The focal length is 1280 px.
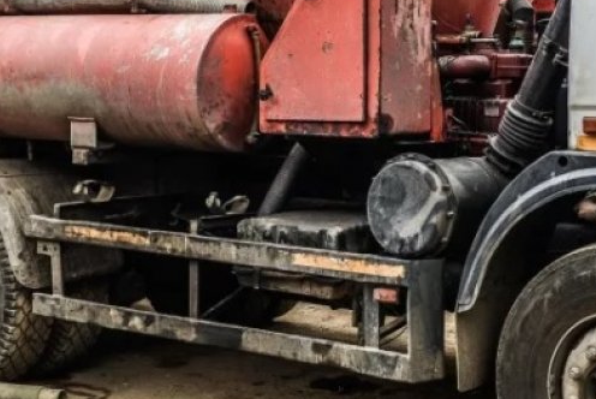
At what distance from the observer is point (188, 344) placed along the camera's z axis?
327 inches

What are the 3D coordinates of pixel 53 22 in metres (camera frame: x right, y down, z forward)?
(-1.25, -0.91, 6.61)

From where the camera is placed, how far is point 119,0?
6.47 meters

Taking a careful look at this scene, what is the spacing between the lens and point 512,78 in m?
5.66

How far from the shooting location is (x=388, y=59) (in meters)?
5.33

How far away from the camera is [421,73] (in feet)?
18.1

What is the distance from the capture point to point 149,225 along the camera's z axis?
695cm

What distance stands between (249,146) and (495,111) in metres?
1.16

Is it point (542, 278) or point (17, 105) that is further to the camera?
point (17, 105)

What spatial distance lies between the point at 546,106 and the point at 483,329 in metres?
0.93

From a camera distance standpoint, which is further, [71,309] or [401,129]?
[71,309]

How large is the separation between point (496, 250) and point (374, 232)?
571 millimetres

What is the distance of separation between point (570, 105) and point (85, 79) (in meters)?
2.54

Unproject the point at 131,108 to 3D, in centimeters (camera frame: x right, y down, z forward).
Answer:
(-78, -43, 606)

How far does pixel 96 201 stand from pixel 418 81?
2.03 meters

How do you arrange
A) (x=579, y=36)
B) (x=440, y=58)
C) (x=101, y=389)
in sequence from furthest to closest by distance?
1. (x=101, y=389)
2. (x=440, y=58)
3. (x=579, y=36)

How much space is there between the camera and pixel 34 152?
7.22m

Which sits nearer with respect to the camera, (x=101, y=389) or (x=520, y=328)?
(x=520, y=328)

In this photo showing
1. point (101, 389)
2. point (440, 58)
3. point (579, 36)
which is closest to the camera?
point (579, 36)

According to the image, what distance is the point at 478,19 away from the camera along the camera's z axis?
6243 mm

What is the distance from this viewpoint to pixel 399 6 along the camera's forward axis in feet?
17.6

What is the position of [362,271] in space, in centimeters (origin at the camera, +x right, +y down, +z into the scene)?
(27, 29, 531)

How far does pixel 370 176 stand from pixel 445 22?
826mm
